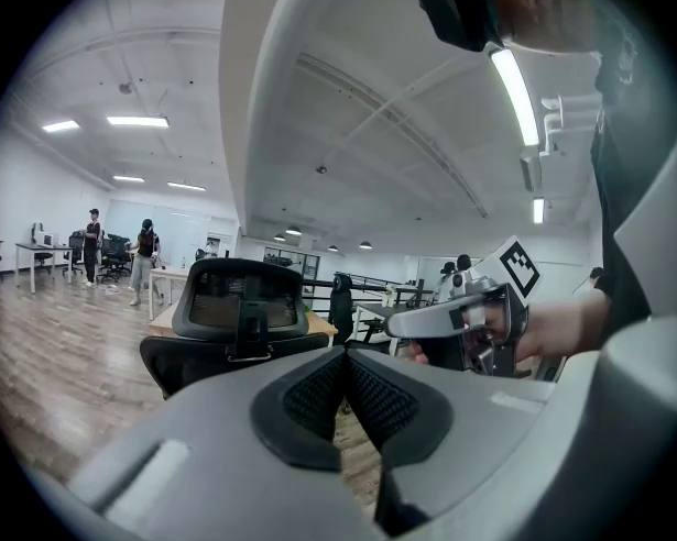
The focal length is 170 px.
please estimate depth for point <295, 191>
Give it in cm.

502.5

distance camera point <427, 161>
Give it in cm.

284.9

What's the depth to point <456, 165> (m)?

2.591

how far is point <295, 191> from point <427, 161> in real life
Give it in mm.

3937

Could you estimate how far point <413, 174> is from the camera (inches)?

135.3

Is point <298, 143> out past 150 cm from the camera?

Yes

